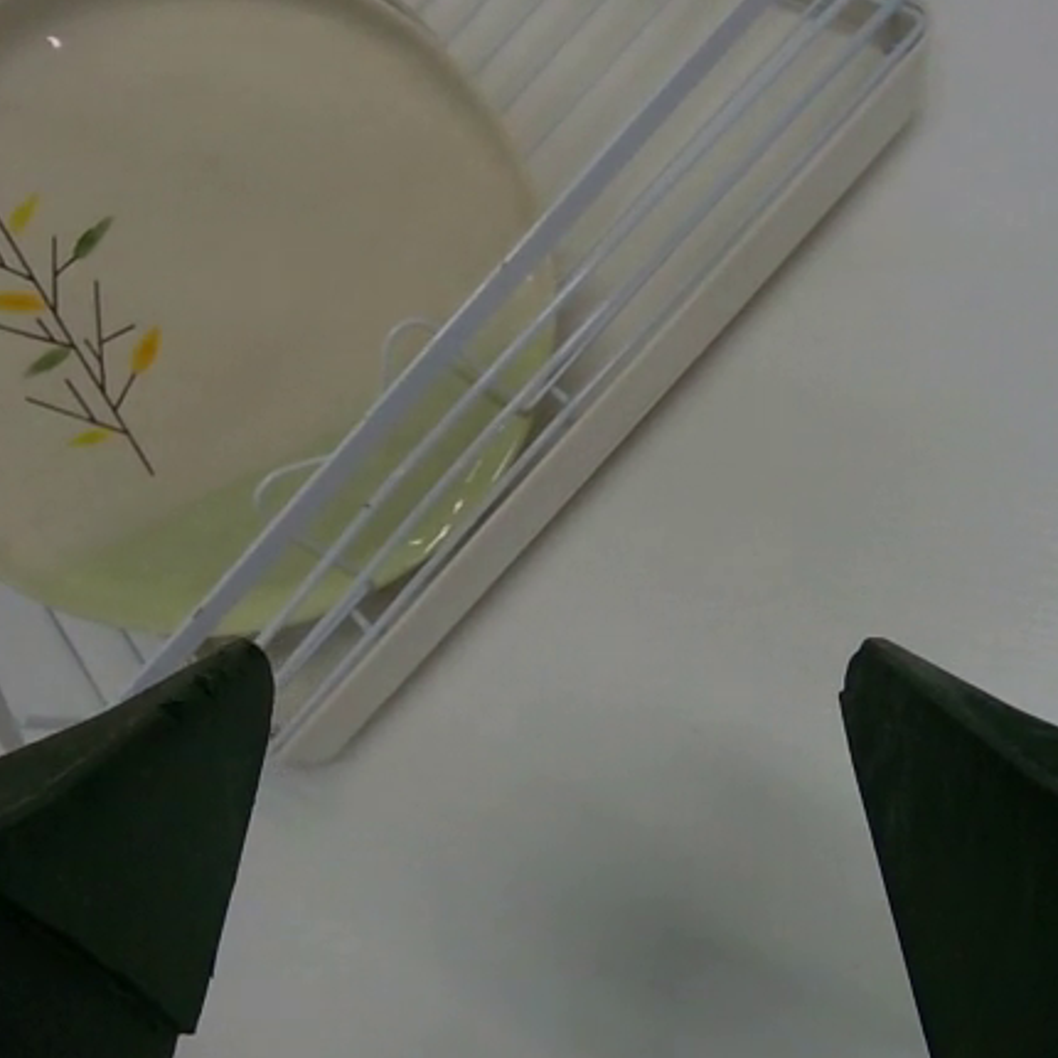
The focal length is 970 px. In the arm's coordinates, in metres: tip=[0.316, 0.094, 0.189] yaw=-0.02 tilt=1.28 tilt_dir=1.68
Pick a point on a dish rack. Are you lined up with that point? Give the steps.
Dish rack: at (695, 77)
Where the gripper would land if lowered straight down: (797, 805)
Error right in the picture: about 0.015 m (measured parallel to the ground, though from here the point appears left of the landing spot)
Error up in the picture: about 0.178 m
Picture right, in the arm's axes = (cos(yaw), sin(yaw)) = (cos(-0.02), sin(-0.02)) = (1.000, -0.020)
Picture up, in the arm's axes = (-sin(yaw), cos(yaw)) = (0.020, 1.000)
Move = error right * picture right + error up * picture up = 0.015 * (1.000, -0.020) + 0.178 * (0.020, 1.000) = (0.019, 0.178) m
Goal = tip + move = (0.316, 0.094) + (0.019, 0.178) = (0.335, 0.272) m
Distance to move = sqrt(0.019^2 + 0.178^2) = 0.179 m
Lined up (within 0.02 m)? 0.179 >= 0.02, so no
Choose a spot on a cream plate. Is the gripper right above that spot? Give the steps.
Cream plate: at (153, 200)
Where the gripper would land if lowered straight down: (797, 805)
Error right in the picture: about -0.130 m
Error up in the picture: about 0.151 m
Picture right, in the arm's axes = (cos(yaw), sin(yaw)) = (cos(-0.02), sin(-0.02)) = (1.000, -0.020)
Picture up, in the arm's axes = (-sin(yaw), cos(yaw)) = (0.020, 1.000)
Move = error right * picture right + error up * picture up = -0.130 * (1.000, -0.020) + 0.151 * (0.020, 1.000) = (-0.127, 0.154) m
Goal = tip + move = (0.316, 0.094) + (-0.127, 0.154) = (0.189, 0.248) m
Distance to move = sqrt((-0.127)^2 + 0.154^2) = 0.200 m
Lined up (within 0.02 m)? 0.200 >= 0.02, so no
